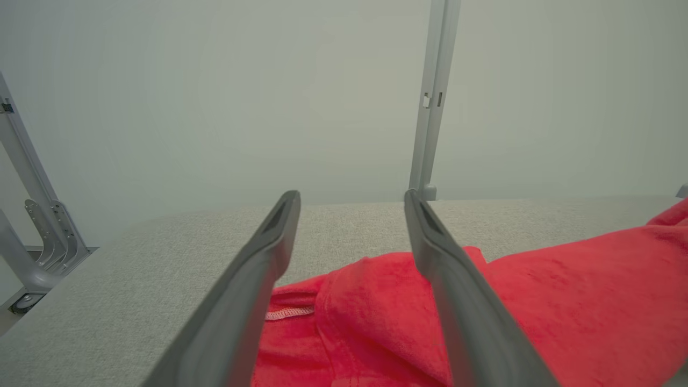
extra camera distance the spot at 160,273 compared to the spot at 162,329 ... 6.2 cm
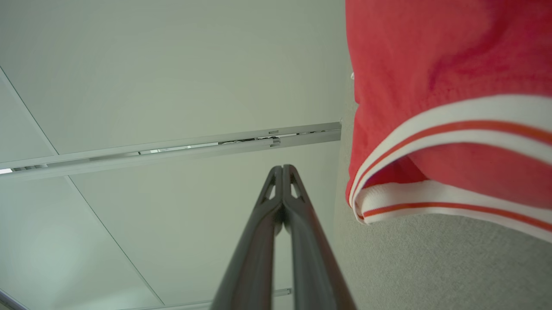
extra camera distance the spot at 130,265 compared to the garment located at 431,64 ... 94.6 cm
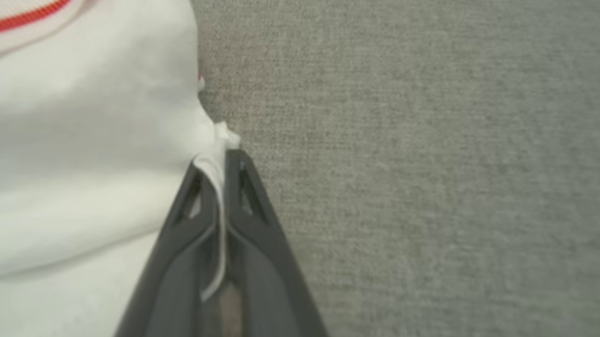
extra camera distance the spot at 347,165 compared to the spot at 103,222 ... 2.6 cm
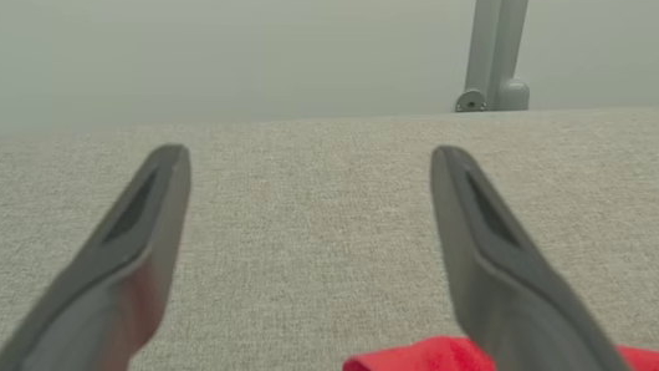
extra camera distance the spot at 606,60 compared to the spot at 234,212 ... 43.5 cm
